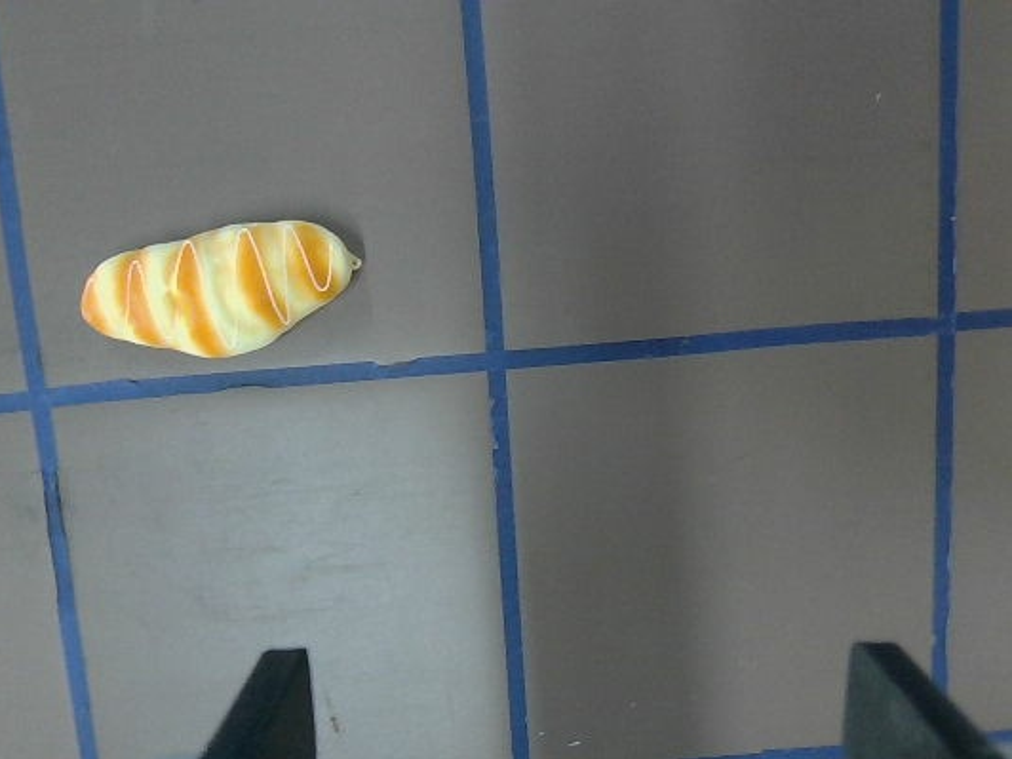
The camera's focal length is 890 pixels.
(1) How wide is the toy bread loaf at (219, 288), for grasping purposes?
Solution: 5.9 centimetres
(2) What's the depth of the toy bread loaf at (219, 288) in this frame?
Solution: 42.0 centimetres
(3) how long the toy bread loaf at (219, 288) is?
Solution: 13.6 centimetres
